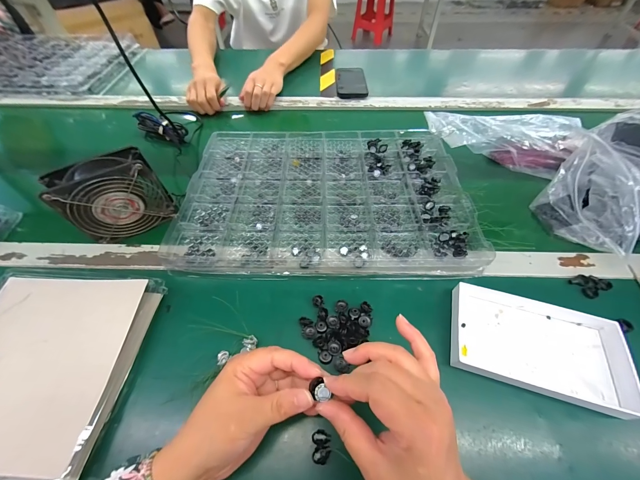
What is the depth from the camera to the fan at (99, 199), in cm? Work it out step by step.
Edges: (45, 203), (151, 168)
True span across the line of sight ≈ 15.8 cm
Span in the image = √((151 - 45)² + (203 - 168)²) = 112 px
Focal length ≈ 270 px
Distance = focal length · true span / span in the image = 270 · 15.8 / 112 = 38.1 cm
